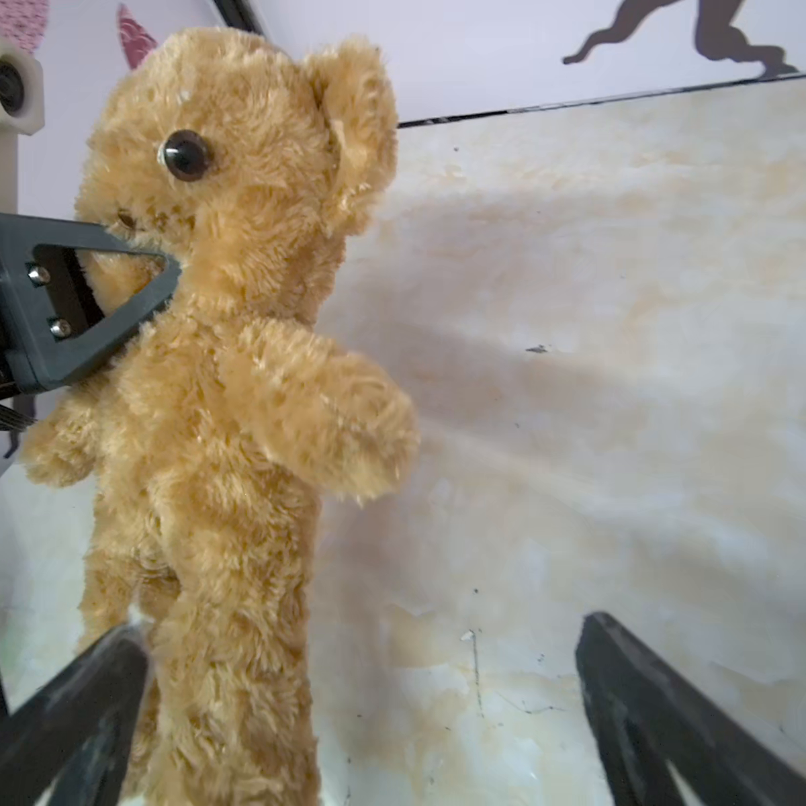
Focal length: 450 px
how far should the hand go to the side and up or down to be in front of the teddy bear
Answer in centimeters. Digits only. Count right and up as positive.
(-4.4, +0.3)

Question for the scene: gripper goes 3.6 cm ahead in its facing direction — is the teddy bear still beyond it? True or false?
True

